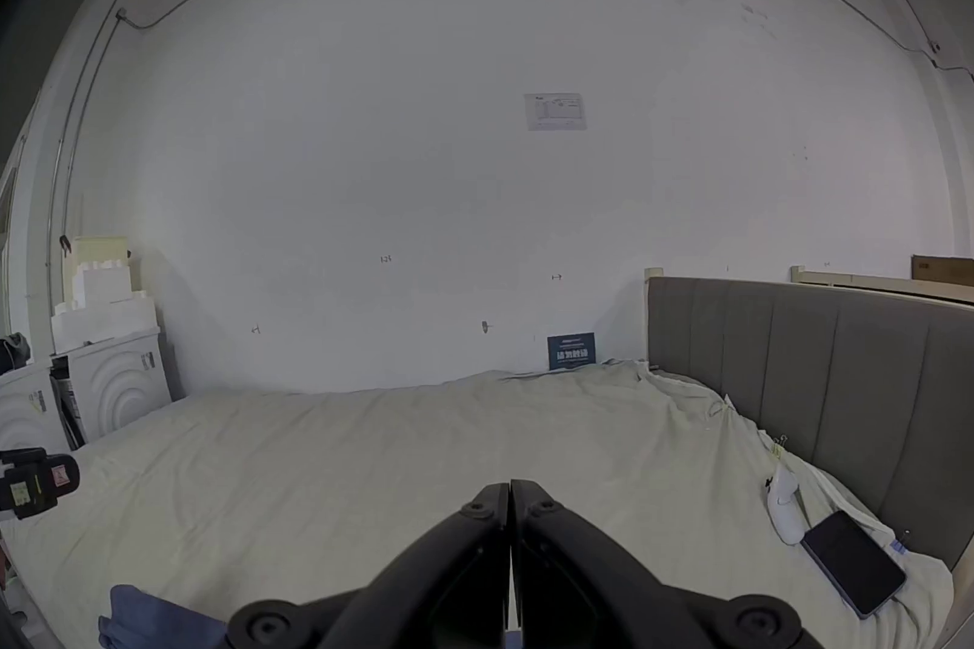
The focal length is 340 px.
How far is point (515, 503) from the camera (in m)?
0.092
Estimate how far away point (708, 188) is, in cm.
118.6
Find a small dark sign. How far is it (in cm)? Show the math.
Location: (566, 349)
Endpoints: (549, 353), (594, 348)
Apparent span = sqrt((594 - 549)^2 + (353 - 348)^2) = 45 px
Physical span ≈ 17.4 cm
Distance = focal length * physical span / apparent span = 340 * 17.4 / 45 = 131.5 cm
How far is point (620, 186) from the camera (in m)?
1.170
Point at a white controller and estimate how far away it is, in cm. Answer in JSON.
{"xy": [784, 511], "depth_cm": 33.3}
